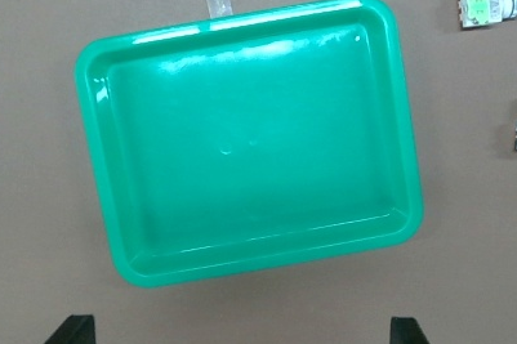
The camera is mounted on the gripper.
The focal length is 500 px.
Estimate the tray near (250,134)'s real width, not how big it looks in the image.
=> 32.8cm
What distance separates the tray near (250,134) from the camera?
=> 54.3cm
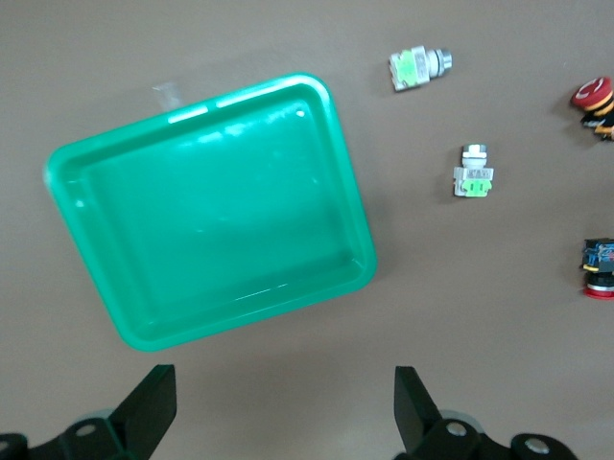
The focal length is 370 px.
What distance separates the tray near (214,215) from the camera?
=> 45.6cm
